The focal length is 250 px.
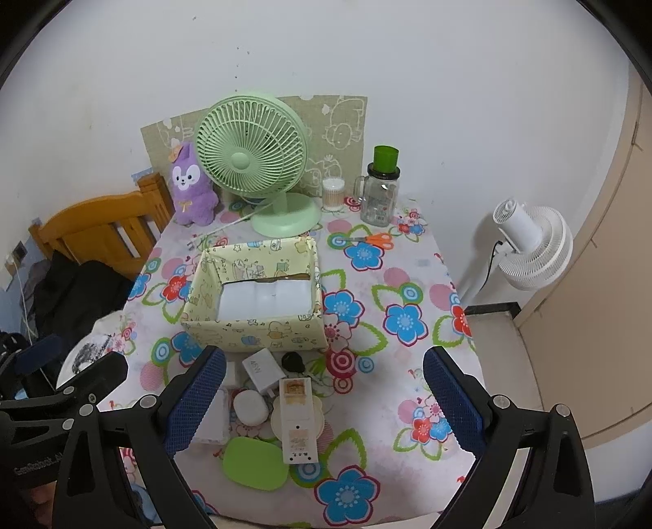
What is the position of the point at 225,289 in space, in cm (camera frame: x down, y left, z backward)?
(2.0, 18.8, -44.9)

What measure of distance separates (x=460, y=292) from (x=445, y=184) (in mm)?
591

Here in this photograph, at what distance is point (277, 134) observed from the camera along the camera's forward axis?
34.0 centimetres

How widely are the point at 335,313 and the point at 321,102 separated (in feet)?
1.544

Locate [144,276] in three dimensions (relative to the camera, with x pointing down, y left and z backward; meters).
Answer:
(-0.004, 0.426, -0.486)

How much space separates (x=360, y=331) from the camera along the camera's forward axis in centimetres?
40.3

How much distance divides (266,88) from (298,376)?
59.3cm

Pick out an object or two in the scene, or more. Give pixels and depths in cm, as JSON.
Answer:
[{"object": "white floor fan", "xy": [530, 248], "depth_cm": 54.9}, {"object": "green oval case", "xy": [256, 464], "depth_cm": 26.0}, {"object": "round white puck", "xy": [250, 407], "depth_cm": 30.5}, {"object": "long white remote-like box", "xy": [298, 419], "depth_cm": 28.6}, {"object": "yellow patterned box", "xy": [253, 330], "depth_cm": 31.4}]

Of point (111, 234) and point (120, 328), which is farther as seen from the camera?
point (111, 234)

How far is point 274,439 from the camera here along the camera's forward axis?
0.289 m

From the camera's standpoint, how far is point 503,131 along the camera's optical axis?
19.07 inches

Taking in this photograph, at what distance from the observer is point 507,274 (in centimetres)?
61.7

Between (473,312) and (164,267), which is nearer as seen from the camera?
(164,267)

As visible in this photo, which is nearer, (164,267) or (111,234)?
(164,267)

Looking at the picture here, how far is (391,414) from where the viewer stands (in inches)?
12.27

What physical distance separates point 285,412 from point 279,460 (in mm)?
74

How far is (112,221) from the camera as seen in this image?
621mm

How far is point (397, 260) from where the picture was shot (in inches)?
20.01
